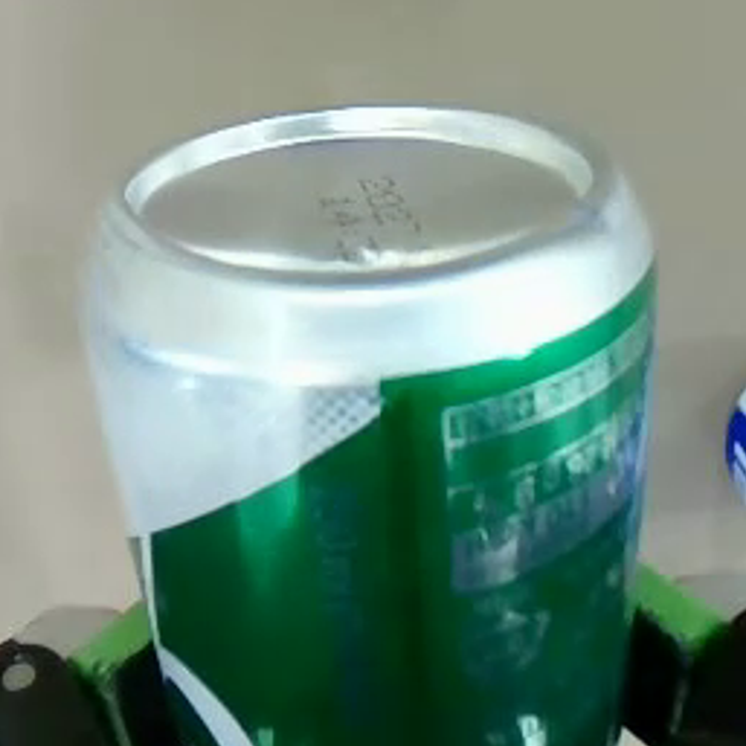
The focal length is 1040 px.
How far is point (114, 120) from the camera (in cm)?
19.4
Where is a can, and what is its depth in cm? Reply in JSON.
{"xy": [373, 317], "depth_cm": 8.3}
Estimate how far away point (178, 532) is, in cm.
9.4
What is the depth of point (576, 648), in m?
0.099
